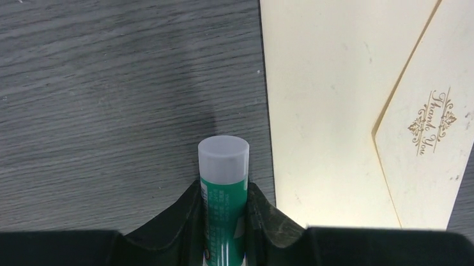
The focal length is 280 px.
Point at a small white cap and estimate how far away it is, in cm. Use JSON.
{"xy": [223, 149], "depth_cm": 10.4}
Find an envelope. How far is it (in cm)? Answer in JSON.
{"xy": [381, 65], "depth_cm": 12.4}
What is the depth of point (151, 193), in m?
0.150
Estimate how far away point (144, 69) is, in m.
0.118
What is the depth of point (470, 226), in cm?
18.4
